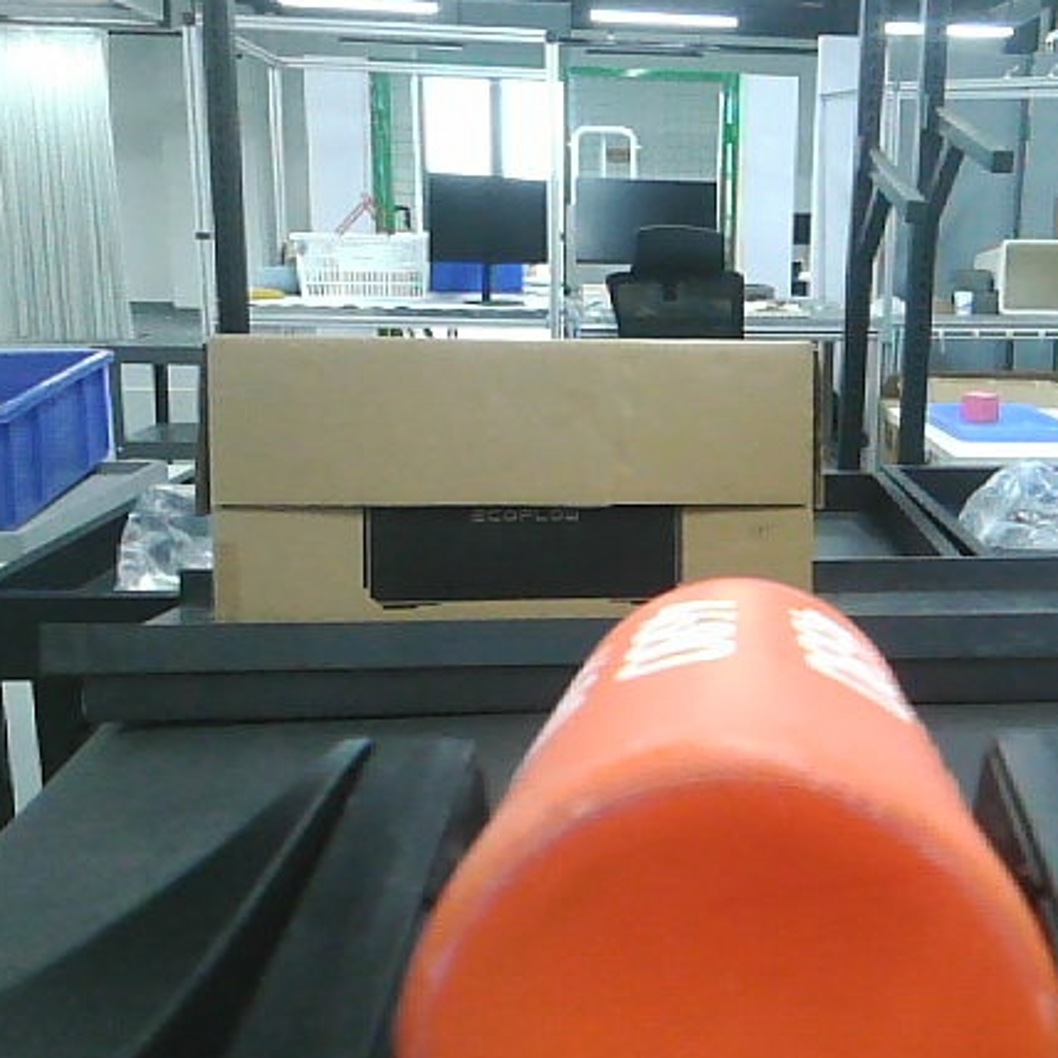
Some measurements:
> Does the large cardboard box at (423, 478) have a width above 38 cm? (yes/no)
no
> If the robot picked up the orange cylinder and carried it over to the large cardboard box at (423, 478), would it move up or down in the image?
up
> As the image shows it, is the blue plastic crate at (28, 409) left or right of the orange cylinder?
left
> Toward the orange cylinder, does the blue plastic crate at (28, 409) need to move up or down in the image?
down
> Which way along the image's horizontal axis does the orange cylinder need to go to meet the large cardboard box at (423, 478)? Reply with left or right.
left
> Versus the blue plastic crate at (28, 409), is the orange cylinder closer or farther in camera depth?
closer
